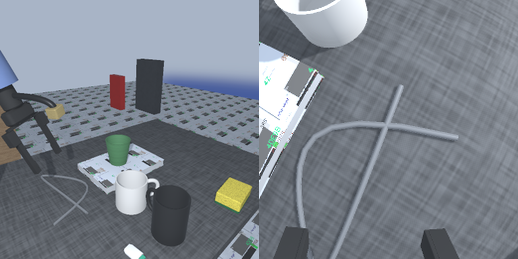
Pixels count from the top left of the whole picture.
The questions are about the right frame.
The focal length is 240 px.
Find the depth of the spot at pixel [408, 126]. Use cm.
From the lens, the spot at pixel [408, 126] is about 23.7 cm away.

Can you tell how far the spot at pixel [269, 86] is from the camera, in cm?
Relative to the camera, the spot at pixel [269, 86] sits at a depth of 22.7 cm.

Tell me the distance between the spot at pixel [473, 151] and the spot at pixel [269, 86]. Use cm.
The real-world distance between the spot at pixel [473, 151] and the spot at pixel [269, 86] is approximately 22.6 cm.

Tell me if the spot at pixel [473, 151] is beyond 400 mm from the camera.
no

